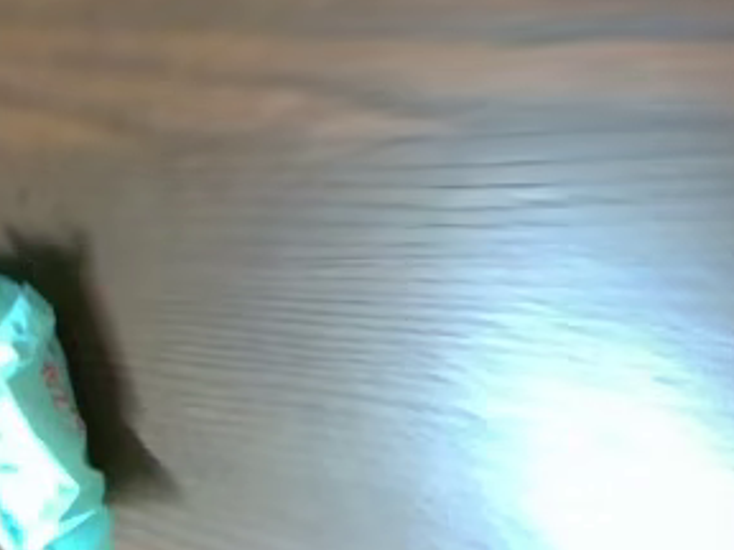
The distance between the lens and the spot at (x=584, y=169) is 20.4 centimetres.
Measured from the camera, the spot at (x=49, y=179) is 27.7 centimetres away.
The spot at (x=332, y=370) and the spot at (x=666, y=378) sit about 9.6 centimetres from each other.
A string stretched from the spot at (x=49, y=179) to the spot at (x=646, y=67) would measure 19.4 centimetres.
